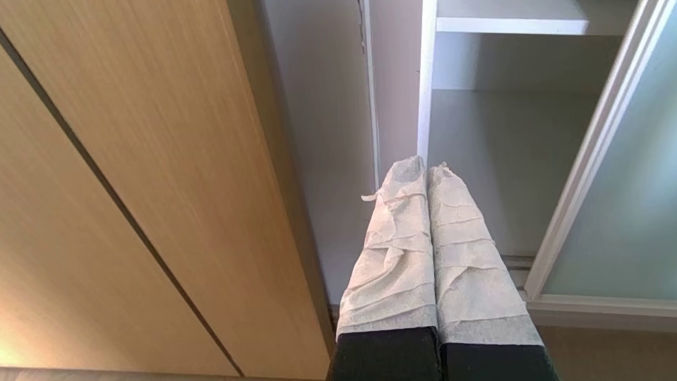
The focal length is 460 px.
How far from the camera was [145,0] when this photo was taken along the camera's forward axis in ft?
0.810

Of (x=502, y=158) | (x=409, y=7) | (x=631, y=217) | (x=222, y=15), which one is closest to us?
(x=222, y=15)

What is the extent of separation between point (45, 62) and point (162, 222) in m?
0.149

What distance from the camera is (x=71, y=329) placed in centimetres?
55.9

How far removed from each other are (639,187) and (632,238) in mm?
118

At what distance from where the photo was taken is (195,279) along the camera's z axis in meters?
0.454

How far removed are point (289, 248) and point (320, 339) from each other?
19.4 cm

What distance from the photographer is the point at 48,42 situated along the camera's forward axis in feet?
0.881

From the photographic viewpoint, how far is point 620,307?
0.766 metres

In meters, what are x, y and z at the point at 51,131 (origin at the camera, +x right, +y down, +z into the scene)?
(-0.188, -0.039, 0.317)

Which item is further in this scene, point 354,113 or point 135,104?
point 354,113

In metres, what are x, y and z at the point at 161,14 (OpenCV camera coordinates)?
(-0.094, -0.094, 0.252)

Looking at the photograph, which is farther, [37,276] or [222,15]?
[37,276]

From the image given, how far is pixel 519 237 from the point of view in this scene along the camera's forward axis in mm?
850

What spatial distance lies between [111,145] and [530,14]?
44.8cm

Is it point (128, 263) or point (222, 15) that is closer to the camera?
point (222, 15)

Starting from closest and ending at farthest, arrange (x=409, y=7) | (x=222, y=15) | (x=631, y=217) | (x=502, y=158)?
(x=222, y=15) < (x=409, y=7) < (x=631, y=217) < (x=502, y=158)

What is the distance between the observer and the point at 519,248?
837 mm

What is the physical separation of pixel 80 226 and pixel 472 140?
77.8cm

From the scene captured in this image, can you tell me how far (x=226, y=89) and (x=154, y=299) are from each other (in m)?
0.292

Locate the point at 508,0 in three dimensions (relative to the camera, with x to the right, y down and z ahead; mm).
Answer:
(201, -224, 523)

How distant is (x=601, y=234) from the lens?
0.619 m

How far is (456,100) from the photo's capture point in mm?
1021
